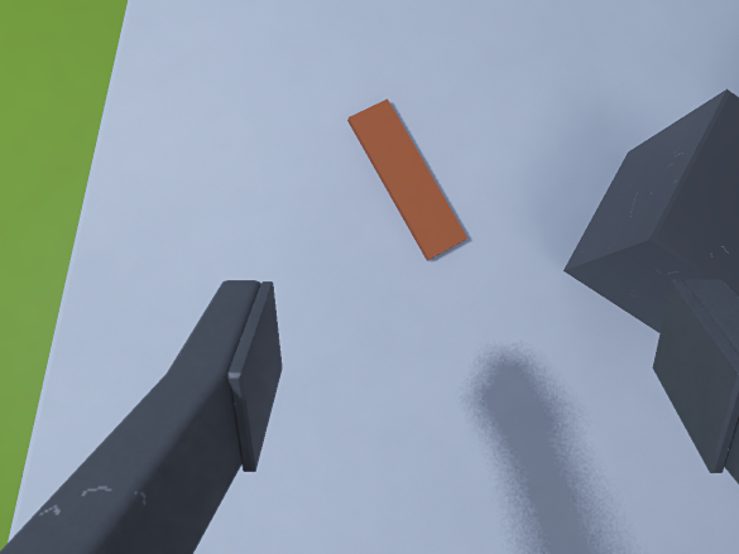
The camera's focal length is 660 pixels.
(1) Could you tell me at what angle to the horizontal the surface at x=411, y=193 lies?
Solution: Around 0°
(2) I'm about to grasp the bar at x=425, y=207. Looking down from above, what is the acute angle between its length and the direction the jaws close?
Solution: Around 60°
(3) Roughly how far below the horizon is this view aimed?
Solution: Around 79°
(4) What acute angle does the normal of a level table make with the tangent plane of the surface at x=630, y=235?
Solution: Around 0°
